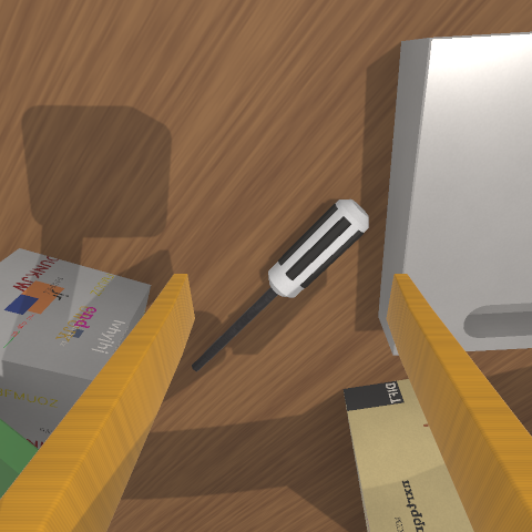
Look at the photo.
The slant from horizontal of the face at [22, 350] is 90°.
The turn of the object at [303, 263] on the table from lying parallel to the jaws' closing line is 48°.
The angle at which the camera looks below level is 61°.
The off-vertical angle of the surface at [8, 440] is 0°.
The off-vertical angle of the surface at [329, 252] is 82°.
